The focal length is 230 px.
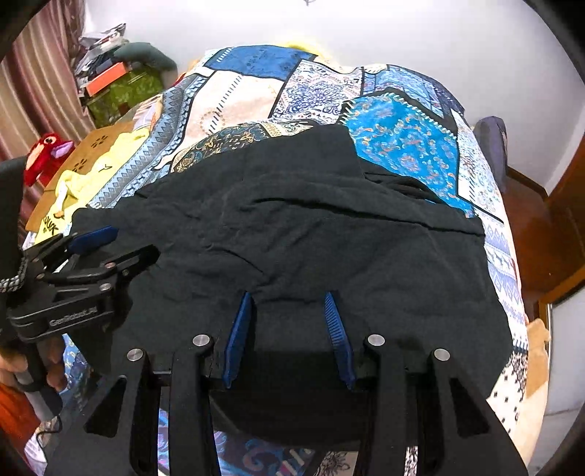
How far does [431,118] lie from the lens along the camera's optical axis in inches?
11.85

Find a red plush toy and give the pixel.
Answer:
(48, 150)

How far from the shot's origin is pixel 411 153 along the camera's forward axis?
29.2 centimetres

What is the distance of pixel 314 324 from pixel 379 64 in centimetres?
59.2

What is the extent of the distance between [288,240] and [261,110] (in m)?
0.383

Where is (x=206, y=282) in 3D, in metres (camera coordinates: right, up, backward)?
(-0.048, -0.024, -0.129)

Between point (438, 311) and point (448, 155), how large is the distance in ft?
1.056

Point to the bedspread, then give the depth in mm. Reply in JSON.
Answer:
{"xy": [402, 147], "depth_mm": 293}

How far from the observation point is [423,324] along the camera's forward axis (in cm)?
10.2

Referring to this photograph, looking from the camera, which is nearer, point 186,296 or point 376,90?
point 186,296

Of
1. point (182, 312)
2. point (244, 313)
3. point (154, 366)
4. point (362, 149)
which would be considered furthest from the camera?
point (362, 149)

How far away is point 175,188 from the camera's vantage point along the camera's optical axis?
0.607ft

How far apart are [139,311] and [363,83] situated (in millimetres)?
528

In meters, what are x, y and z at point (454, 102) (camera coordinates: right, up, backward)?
(0.433, 0.358, -0.370)

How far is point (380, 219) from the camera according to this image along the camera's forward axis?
121 millimetres

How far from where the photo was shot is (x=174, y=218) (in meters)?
0.166

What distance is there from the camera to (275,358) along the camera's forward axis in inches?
3.98

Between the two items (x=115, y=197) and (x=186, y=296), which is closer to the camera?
(x=186, y=296)

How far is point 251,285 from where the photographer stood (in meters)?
0.123
